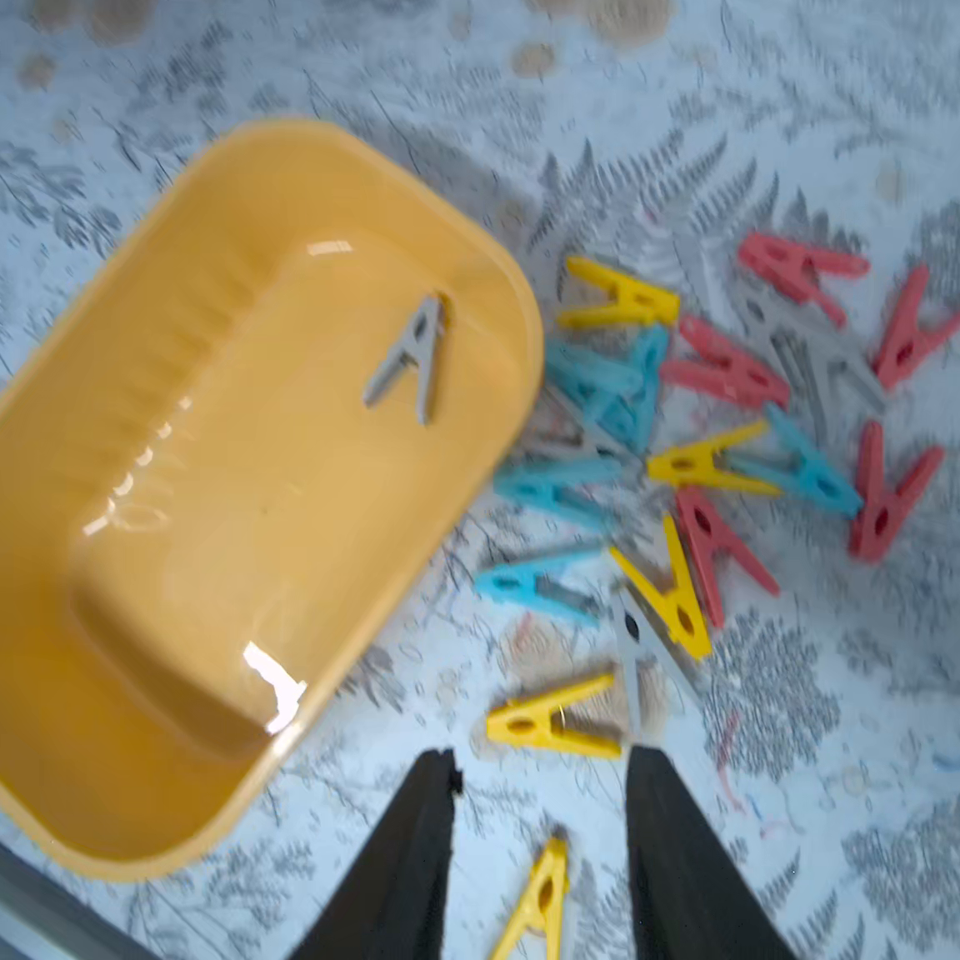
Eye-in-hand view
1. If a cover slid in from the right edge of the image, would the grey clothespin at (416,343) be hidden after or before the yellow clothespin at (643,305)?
after
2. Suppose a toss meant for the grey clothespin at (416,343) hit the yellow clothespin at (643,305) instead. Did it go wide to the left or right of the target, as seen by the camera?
right
